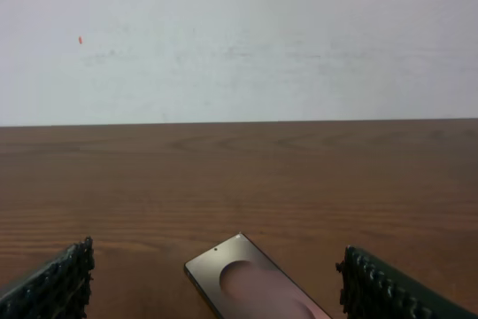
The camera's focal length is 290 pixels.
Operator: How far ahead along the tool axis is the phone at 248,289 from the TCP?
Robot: Around 11.8 cm
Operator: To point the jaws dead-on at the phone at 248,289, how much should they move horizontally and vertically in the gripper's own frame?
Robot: 2.4 cm right; 15.5 cm down
